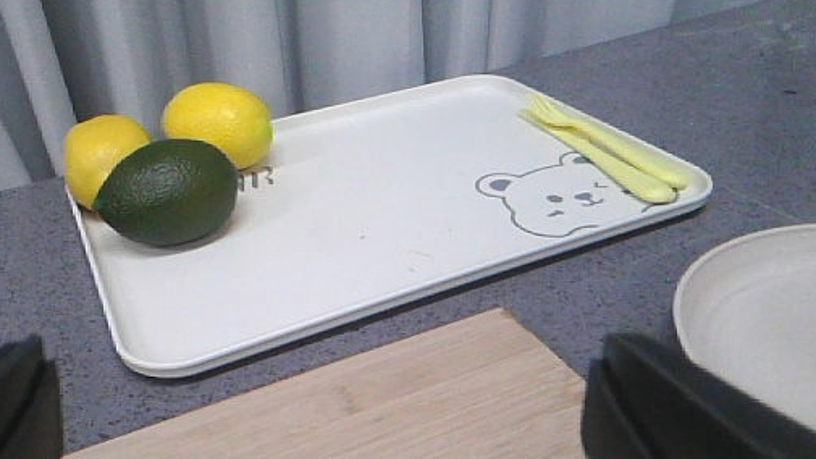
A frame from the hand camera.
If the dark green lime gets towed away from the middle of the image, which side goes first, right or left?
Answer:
Left.
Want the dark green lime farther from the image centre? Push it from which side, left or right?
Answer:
Right.
